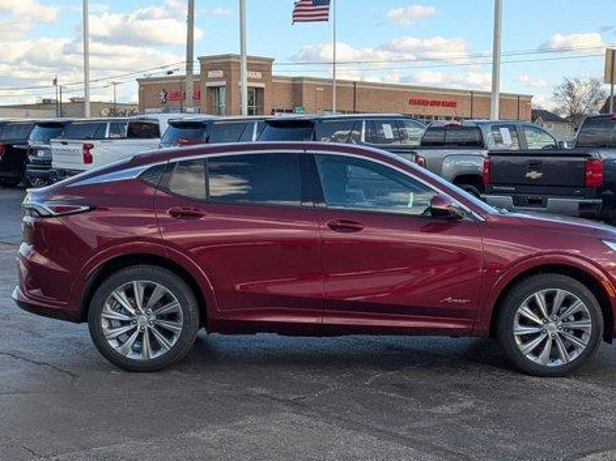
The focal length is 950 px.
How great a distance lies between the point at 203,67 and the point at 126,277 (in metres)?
74.3

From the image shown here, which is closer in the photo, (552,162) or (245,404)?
(245,404)

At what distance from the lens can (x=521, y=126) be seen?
17.1 m

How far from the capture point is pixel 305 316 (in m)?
7.06

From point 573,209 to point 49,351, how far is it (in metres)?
7.99

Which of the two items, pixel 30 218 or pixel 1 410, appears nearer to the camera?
pixel 1 410

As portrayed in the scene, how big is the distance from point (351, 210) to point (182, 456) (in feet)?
8.29

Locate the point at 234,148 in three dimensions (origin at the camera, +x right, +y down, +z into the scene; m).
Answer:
(-0.56, -0.64, 7.37)

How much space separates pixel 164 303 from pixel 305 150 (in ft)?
5.18

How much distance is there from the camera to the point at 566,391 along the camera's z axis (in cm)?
660

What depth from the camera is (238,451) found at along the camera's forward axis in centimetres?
531

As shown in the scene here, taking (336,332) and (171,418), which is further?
(336,332)

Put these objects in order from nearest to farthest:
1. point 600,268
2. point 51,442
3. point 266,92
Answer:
point 51,442 → point 600,268 → point 266,92

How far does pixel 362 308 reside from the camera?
7.01 metres

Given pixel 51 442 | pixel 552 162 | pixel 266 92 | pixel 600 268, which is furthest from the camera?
pixel 266 92

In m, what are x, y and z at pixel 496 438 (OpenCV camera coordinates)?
(1.11, 1.23, 5.53)

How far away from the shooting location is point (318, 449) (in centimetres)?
533

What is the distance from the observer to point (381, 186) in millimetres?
7162

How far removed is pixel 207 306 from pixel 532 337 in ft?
8.05

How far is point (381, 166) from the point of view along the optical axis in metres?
7.18

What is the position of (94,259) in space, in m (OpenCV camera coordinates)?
(-1.58, 0.22, 7.11)

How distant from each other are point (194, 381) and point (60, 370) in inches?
43.4

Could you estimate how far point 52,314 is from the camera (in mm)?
7258
